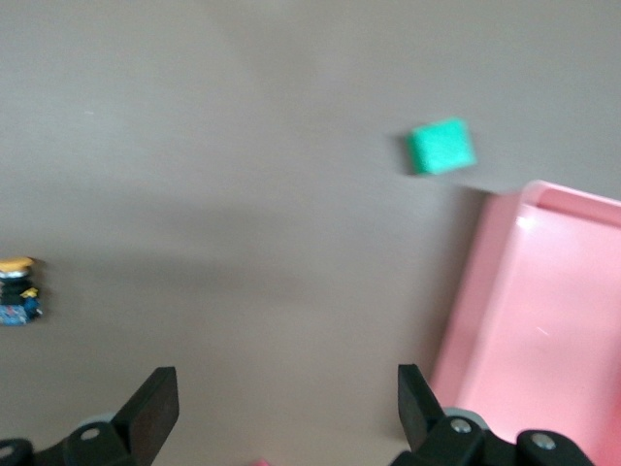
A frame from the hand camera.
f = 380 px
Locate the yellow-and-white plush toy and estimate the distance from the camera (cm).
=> I can't spot any yellow-and-white plush toy.
distance camera the green cube near x=441, y=146
=> Approximately 39.4 cm.
